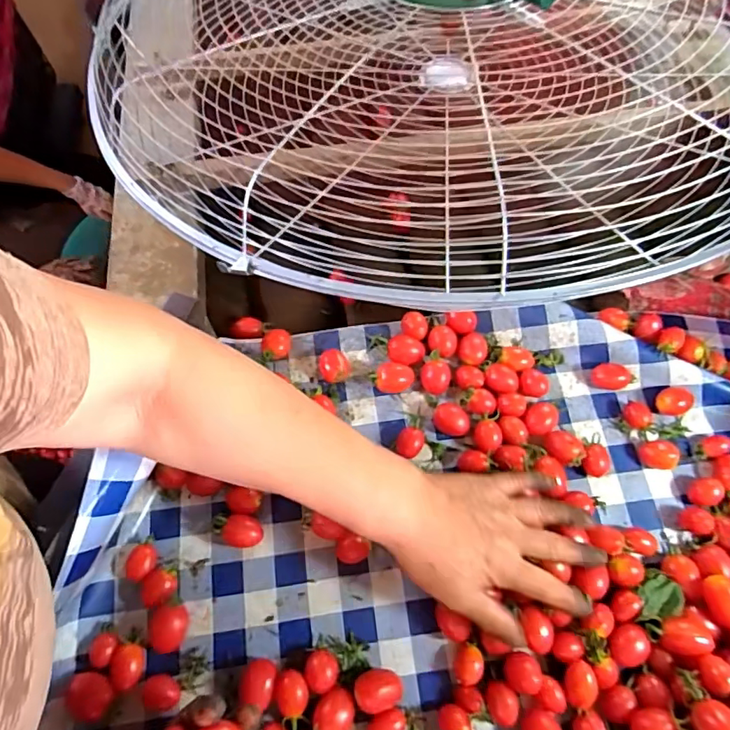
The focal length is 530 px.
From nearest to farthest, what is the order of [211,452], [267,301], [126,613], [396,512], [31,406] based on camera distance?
1. [31,406]
2. [211,452]
3. [396,512]
4. [126,613]
5. [267,301]

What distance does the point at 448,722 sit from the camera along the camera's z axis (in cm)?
36.7

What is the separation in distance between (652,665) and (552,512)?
0.423ft

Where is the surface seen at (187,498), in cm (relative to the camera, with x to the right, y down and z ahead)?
(-14.8, 11.1, 44.2)

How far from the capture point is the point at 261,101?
2.166ft

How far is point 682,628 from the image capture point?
37.8cm

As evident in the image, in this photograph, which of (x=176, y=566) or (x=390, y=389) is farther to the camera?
(x=390, y=389)

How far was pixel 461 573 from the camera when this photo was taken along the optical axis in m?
0.36

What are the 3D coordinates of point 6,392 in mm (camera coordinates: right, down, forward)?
(-133, 10, 197)

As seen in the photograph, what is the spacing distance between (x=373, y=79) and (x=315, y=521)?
1.620 ft

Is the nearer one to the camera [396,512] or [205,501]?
[396,512]

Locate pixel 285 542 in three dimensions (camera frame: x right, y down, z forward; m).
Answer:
(-0.064, 0.143, 0.428)

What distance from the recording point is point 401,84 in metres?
0.61

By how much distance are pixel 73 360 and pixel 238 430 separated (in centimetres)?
10.4

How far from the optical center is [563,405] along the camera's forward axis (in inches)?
18.60

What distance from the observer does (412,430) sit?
1.493ft

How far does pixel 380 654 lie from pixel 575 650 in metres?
0.14

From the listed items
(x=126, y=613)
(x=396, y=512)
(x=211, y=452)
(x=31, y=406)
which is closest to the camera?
(x=31, y=406)

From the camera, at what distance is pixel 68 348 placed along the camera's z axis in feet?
0.71

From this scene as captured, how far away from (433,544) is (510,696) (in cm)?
12.9

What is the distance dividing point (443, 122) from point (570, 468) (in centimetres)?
37.5

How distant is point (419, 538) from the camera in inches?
13.85

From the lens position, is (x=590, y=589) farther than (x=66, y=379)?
Yes
